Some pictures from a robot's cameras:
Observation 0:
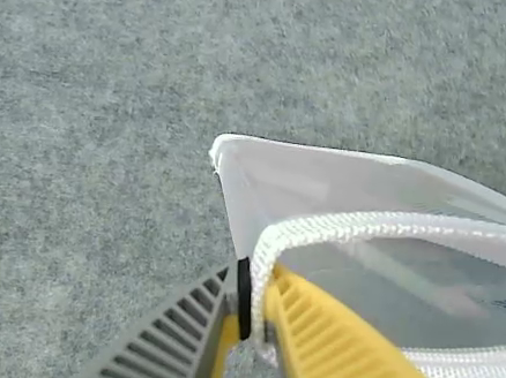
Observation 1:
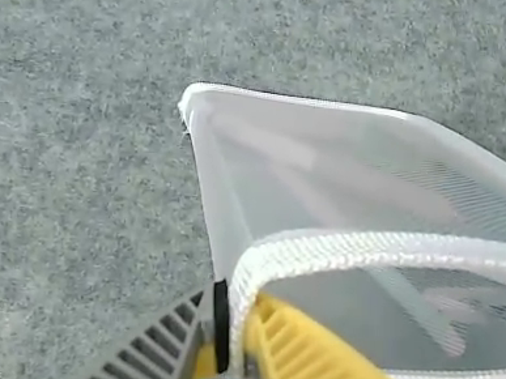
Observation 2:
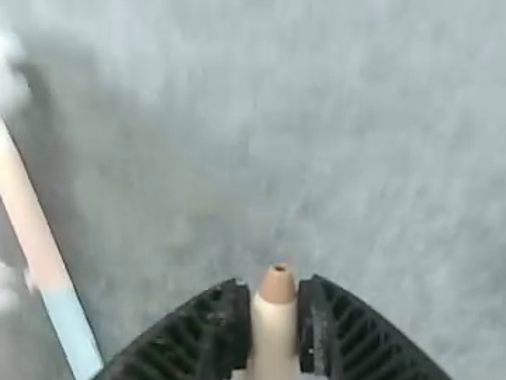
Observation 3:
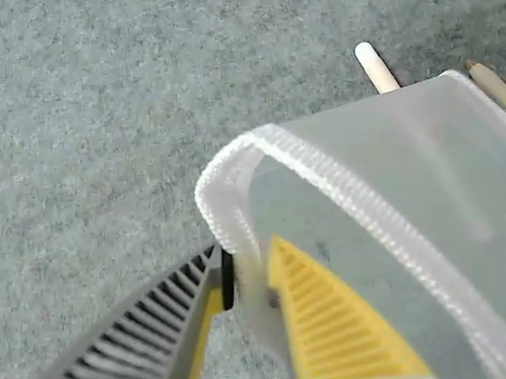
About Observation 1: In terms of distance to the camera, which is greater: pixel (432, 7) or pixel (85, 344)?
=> pixel (432, 7)
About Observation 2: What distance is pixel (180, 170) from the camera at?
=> about 26.5 centimeters
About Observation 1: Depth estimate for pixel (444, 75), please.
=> about 33.8 centimeters
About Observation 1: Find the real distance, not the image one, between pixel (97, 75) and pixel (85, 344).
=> about 13.4 centimeters
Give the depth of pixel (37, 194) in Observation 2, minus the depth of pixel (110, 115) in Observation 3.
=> -7.2 centimeters
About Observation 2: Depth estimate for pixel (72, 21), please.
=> about 27.1 centimeters
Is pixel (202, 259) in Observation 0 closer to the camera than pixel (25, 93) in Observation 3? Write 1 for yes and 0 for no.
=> 1
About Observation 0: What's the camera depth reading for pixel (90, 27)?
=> about 31.8 centimeters
